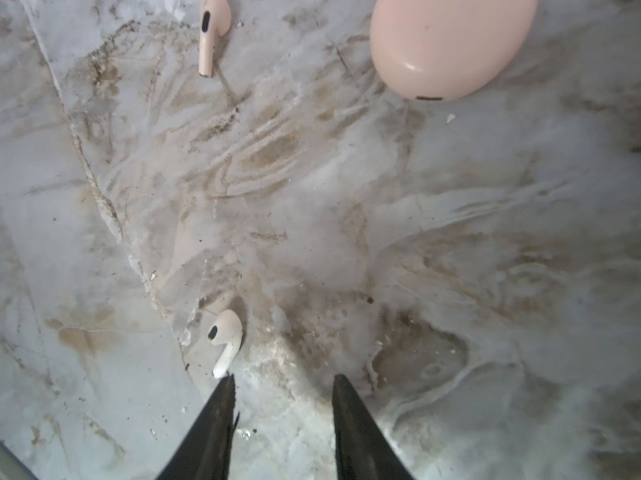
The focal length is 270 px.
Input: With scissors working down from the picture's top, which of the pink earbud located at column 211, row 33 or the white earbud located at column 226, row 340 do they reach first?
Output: The pink earbud
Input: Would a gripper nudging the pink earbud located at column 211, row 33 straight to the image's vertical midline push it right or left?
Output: Right
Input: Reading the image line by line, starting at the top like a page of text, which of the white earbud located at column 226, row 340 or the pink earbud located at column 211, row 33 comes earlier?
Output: The pink earbud
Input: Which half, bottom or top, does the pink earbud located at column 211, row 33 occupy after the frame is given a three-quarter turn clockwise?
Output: Bottom
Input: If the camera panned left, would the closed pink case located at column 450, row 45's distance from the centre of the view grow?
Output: Yes
